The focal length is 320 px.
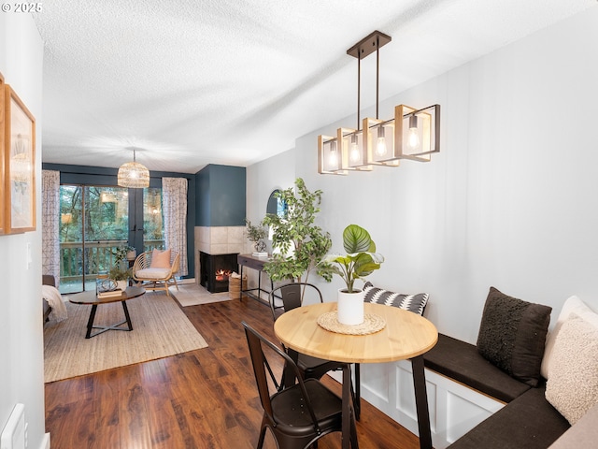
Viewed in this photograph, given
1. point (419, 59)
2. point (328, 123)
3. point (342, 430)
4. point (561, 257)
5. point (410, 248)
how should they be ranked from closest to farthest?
1. point (342, 430)
2. point (561, 257)
3. point (419, 59)
4. point (410, 248)
5. point (328, 123)

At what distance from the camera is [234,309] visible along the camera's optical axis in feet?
16.7

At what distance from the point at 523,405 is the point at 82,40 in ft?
9.99

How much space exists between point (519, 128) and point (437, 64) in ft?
2.34

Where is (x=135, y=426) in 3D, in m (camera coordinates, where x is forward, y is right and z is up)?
(2.21, -1.14, -1.41)

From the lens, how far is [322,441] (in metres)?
2.05

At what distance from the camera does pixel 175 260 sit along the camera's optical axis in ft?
19.7

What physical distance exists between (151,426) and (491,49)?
340 centimetres

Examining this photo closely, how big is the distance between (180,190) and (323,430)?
631 centimetres

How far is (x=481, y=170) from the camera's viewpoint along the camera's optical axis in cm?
211

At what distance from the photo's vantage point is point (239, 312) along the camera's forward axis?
4.90 m

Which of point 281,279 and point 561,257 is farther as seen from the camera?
point 281,279

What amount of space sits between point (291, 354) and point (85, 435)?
1477 mm

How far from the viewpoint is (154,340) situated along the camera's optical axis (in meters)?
3.74

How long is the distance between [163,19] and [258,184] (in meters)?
4.31

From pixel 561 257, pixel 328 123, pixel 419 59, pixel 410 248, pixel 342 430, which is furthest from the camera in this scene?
pixel 328 123

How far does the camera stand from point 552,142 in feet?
5.80

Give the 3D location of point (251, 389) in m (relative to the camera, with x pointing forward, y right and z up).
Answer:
(2.69, -0.40, -1.40)

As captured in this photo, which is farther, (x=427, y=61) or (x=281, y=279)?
(x=281, y=279)

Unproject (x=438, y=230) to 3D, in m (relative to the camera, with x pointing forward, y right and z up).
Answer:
(2.37, 1.04, -0.05)

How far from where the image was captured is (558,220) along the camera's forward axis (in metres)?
1.75

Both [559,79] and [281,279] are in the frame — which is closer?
[559,79]

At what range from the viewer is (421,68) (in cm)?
228
